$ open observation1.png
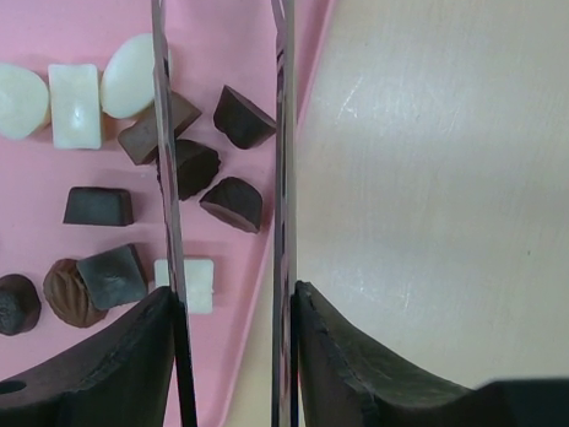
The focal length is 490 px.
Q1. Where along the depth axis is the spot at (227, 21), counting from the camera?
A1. approximately 22.0 cm

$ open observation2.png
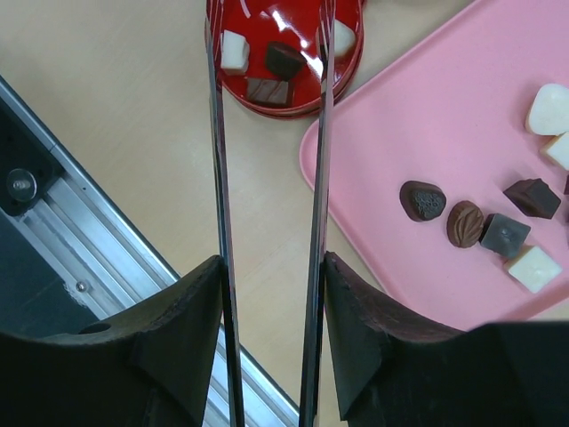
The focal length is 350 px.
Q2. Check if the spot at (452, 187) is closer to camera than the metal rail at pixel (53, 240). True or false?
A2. true

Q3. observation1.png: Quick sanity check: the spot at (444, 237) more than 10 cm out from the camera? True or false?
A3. true

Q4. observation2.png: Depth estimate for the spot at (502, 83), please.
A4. approximately 25.1 cm

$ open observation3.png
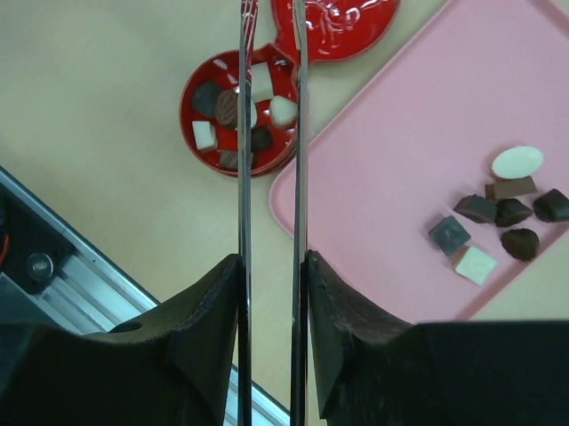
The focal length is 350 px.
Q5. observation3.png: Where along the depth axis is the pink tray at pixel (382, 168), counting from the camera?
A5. approximately 32.7 cm

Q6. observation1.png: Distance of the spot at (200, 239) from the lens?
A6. approximately 23.3 cm

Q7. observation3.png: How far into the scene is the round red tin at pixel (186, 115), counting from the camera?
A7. approximately 31.6 cm

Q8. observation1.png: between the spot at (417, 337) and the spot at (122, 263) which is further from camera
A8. the spot at (417, 337)

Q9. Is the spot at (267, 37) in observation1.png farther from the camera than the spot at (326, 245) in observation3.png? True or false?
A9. false

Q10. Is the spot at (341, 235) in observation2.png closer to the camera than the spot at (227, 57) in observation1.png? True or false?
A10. false

